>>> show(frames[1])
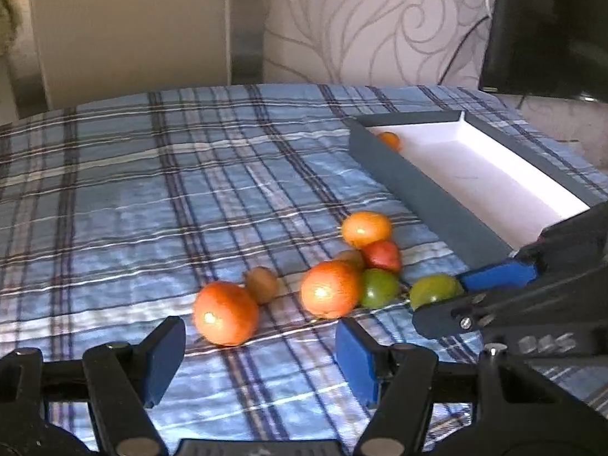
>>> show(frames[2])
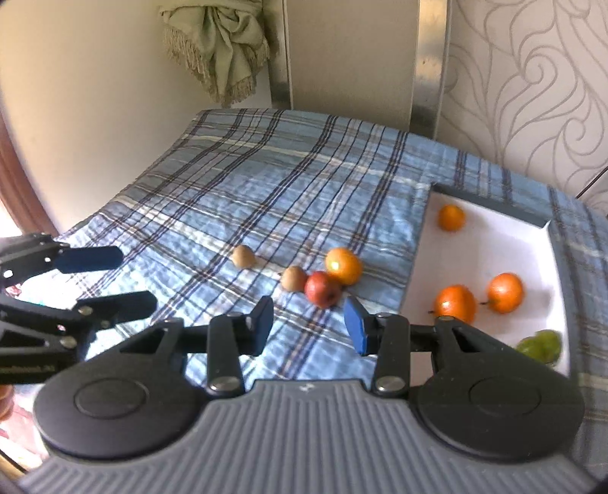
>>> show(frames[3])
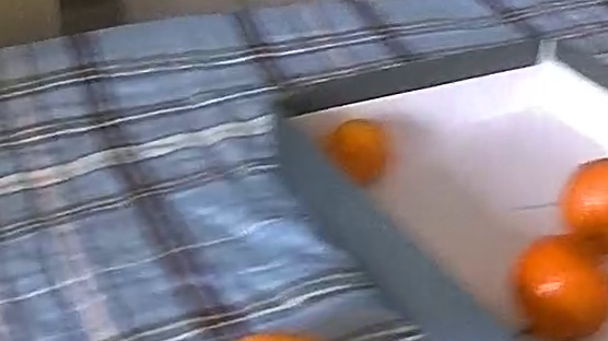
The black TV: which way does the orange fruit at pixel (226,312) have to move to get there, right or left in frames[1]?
right
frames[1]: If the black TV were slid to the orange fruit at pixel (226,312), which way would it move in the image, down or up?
down
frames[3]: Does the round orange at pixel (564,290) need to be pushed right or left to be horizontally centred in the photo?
left
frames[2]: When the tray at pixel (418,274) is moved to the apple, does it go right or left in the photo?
left
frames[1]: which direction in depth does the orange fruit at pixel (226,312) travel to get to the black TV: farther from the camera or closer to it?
farther
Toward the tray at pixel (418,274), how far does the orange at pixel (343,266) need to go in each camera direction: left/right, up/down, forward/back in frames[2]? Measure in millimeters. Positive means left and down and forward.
-79, 11, 13
